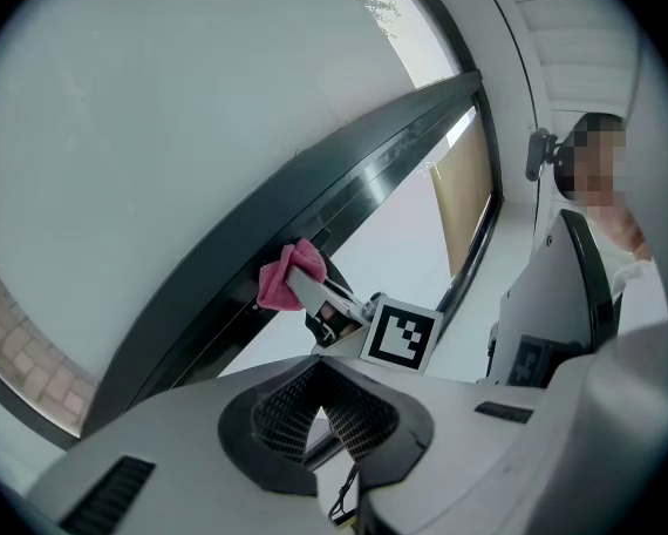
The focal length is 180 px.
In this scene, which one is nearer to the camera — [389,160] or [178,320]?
[178,320]

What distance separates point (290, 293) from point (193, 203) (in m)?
0.198

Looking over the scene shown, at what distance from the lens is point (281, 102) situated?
0.748ft

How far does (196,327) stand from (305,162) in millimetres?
284

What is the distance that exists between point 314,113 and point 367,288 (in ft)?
1.363

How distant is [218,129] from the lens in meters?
0.195

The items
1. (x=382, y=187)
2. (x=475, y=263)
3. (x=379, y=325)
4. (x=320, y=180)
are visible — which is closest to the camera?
(x=379, y=325)

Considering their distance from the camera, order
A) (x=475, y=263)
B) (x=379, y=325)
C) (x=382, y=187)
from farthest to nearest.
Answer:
(x=475, y=263)
(x=382, y=187)
(x=379, y=325)

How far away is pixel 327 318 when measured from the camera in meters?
0.213

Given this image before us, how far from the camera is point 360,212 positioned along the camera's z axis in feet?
1.083

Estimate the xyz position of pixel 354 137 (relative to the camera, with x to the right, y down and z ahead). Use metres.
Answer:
(0.037, -0.223, 0.261)

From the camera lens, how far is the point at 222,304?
0.725 feet

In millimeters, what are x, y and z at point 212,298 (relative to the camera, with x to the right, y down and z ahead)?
(-162, 43, 207)

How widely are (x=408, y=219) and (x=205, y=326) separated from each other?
0.548m

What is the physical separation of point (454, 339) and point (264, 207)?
1.066 metres

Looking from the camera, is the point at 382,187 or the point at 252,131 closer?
the point at 252,131

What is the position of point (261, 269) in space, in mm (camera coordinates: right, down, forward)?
(-101, 3, 236)

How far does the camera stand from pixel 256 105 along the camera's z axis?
209 millimetres

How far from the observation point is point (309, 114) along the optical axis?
25.7 centimetres

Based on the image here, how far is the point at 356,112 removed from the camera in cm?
30.2

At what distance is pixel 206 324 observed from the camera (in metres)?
0.215

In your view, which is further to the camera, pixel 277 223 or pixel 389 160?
pixel 389 160

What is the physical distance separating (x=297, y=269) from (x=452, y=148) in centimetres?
79.2
